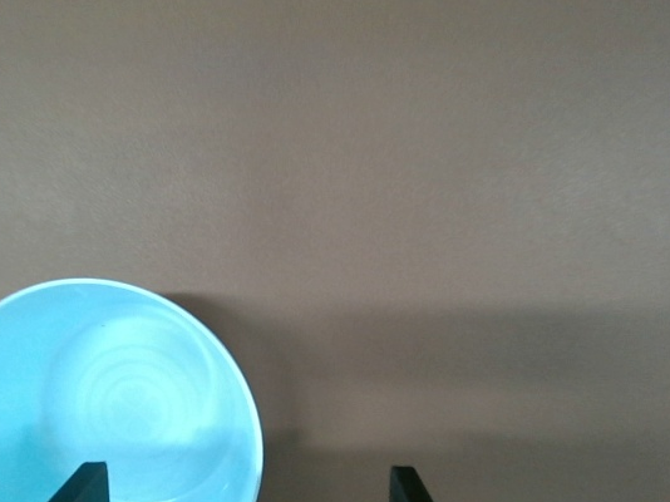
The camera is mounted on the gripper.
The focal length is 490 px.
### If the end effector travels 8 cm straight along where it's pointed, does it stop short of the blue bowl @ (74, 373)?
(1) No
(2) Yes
1

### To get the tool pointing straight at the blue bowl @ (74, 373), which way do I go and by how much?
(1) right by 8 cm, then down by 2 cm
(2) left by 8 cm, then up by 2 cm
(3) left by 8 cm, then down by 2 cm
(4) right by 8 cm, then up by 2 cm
2

